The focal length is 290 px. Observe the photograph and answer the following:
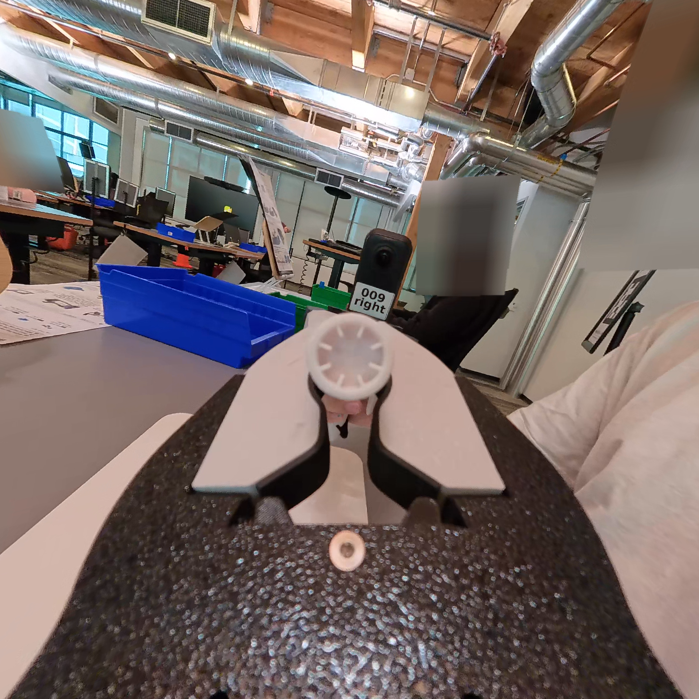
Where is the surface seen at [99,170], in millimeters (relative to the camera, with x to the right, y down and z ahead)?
(-2434, -1740, 2852)

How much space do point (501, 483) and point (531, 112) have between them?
4535 mm

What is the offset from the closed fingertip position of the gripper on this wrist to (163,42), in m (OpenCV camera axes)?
(-1.934, -3.175, 2.903)

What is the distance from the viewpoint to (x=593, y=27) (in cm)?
172.4

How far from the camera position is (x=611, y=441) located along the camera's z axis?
29.6 centimetres

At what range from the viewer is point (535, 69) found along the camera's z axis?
2.164m

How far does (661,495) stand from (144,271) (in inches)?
31.10

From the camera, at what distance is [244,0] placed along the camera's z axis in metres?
2.939

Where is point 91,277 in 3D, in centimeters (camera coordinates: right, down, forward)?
(-275.2, -76.7, 312.9)

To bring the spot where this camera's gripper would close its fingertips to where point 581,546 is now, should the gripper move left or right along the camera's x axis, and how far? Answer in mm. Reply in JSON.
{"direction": "right", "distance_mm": 42}

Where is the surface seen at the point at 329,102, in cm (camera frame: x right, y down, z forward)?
(-22.5, -274.8, 326.3)

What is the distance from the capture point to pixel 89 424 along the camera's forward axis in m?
0.289

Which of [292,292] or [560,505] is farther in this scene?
[292,292]

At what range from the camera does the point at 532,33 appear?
2.682 meters

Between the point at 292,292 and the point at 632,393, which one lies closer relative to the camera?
the point at 632,393

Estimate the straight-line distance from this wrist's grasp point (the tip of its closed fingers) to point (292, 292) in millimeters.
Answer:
1791

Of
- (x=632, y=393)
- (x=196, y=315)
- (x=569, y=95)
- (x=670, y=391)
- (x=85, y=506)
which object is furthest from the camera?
(x=569, y=95)

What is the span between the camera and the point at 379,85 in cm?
305.3

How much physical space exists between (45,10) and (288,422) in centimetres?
565.1

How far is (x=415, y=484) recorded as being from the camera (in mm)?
66

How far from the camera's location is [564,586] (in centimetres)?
4.8

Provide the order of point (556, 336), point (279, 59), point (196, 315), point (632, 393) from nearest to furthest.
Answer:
1. point (632, 393)
2. point (196, 315)
3. point (279, 59)
4. point (556, 336)

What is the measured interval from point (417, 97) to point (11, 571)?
162.14 inches

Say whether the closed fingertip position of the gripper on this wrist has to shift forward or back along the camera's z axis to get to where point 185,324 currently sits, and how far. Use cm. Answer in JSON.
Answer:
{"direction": "forward", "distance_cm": 34.5}

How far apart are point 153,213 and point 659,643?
4.555 meters

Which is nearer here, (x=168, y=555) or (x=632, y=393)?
(x=168, y=555)

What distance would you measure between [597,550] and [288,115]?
20.564 feet
